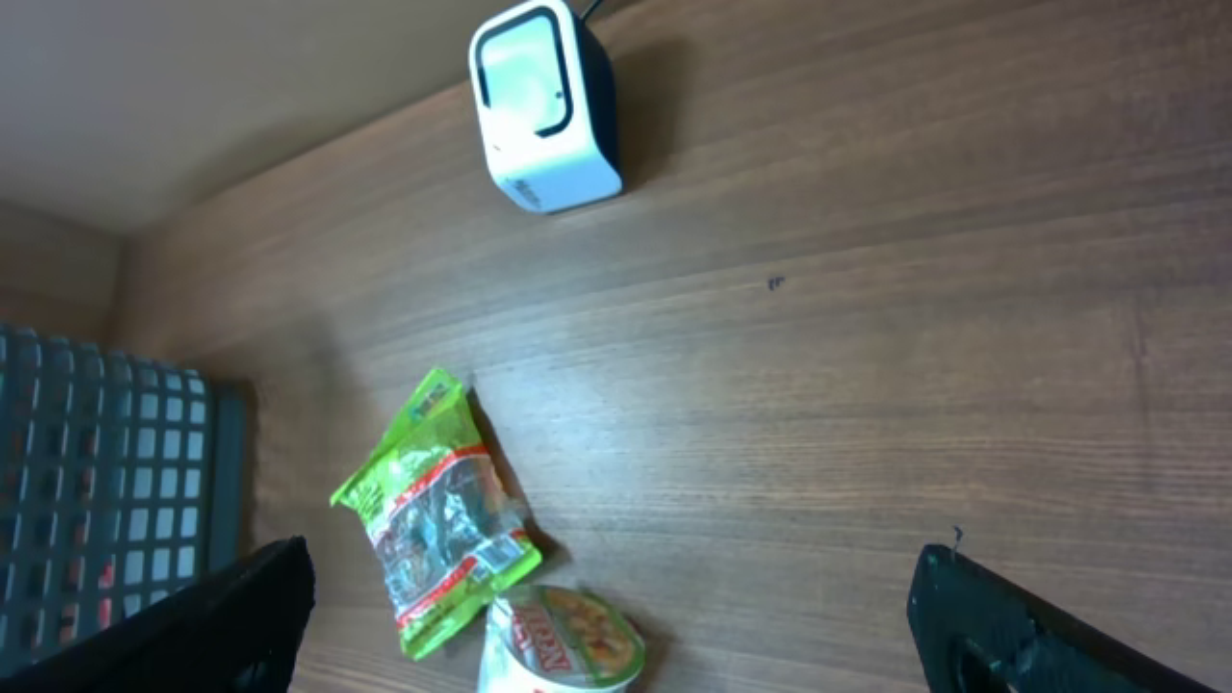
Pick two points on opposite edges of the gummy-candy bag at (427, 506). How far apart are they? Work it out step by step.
Real span ≈ 16.2 cm
Opposite edges: (388, 426), (479, 612)
Span in pixels = √((479 − 388)² + (612 − 426)²) = 207 px
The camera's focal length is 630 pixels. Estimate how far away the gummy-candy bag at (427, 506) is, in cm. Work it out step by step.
Depth = focal length × real span ÷ span in pixels = 630 × 16.2 ÷ 207 = 49.3 cm
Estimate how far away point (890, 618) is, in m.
0.325
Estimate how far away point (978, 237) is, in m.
0.336
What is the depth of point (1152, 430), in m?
0.286
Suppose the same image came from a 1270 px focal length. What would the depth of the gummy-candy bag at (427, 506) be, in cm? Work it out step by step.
Depth = focal length × real span ÷ span in pixels = 1270 × 16.2 ÷ 207 = 99.4 cm
